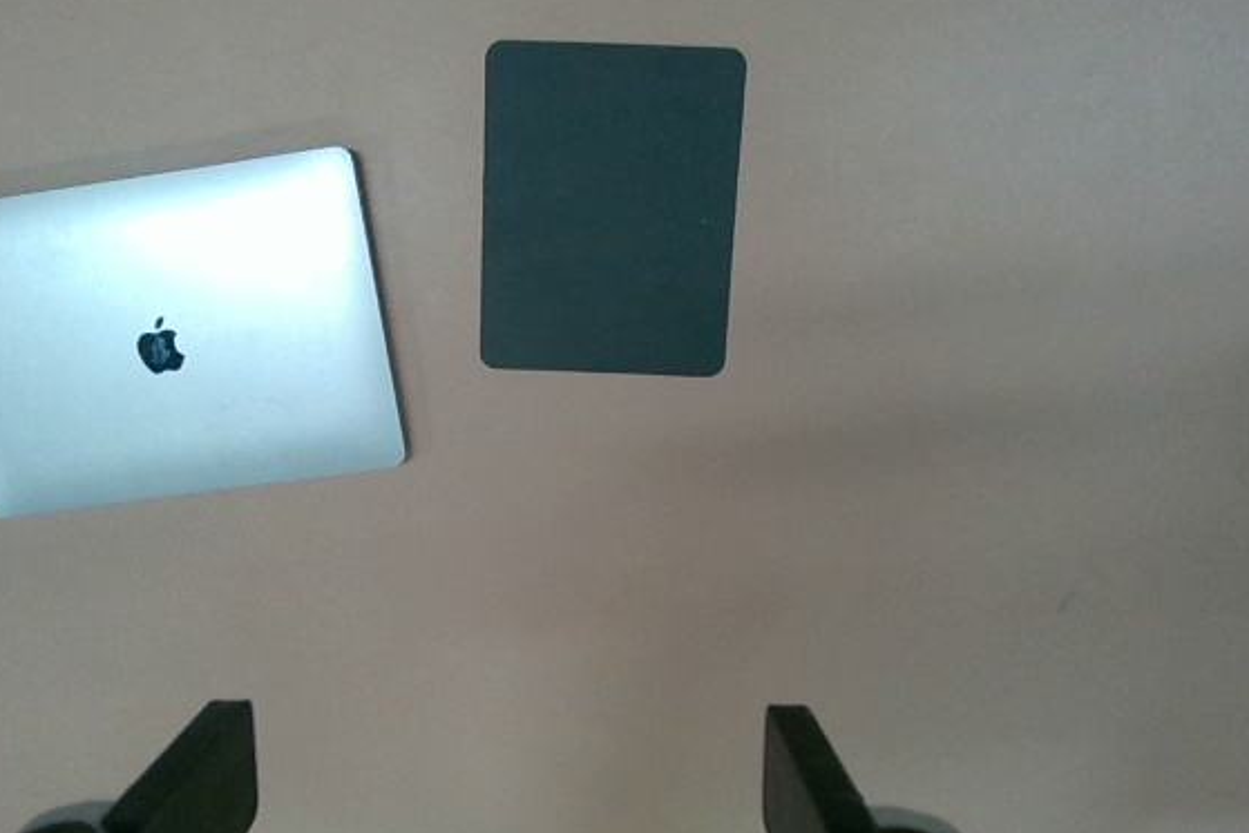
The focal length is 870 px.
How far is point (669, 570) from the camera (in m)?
0.62
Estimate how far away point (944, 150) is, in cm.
55.5
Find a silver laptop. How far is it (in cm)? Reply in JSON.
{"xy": [150, 336], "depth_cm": 57.8}
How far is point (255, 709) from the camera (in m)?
0.64
